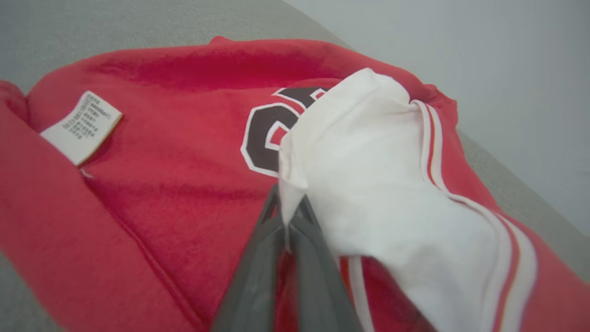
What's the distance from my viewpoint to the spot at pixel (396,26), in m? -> about 0.406 meters
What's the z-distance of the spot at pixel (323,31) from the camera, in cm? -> about 26.6 centimeters
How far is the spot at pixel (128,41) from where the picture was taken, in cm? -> about 18.6 centimeters
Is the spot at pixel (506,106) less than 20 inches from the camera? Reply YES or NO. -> YES
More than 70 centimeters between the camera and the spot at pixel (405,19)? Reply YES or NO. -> NO
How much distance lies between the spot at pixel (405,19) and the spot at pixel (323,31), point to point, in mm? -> about 231 millimeters
